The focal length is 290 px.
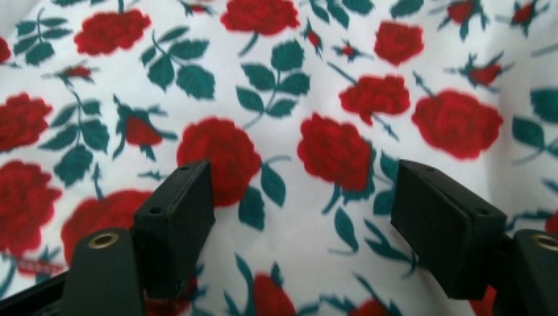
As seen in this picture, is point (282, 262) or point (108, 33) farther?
point (108, 33)

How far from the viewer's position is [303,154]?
117 mm

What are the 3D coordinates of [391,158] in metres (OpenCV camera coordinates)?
(0.047, 0.000, 0.119)

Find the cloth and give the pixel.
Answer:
(296, 86)

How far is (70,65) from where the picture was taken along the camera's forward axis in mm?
136

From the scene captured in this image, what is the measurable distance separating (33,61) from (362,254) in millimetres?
173

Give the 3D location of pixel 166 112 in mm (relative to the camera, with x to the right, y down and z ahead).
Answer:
(-48, -19, 122)

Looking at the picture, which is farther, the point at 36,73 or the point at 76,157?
the point at 36,73

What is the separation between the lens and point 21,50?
0.467ft

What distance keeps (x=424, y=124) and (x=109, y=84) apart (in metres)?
0.143

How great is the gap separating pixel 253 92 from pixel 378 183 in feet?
0.214

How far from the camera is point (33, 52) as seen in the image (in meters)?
0.141

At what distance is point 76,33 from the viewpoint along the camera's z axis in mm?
146

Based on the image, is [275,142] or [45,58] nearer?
[275,142]

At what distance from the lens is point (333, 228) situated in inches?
4.24

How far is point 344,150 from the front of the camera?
0.118 m

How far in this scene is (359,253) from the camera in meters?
0.101

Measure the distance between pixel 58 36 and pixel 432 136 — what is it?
19.0cm
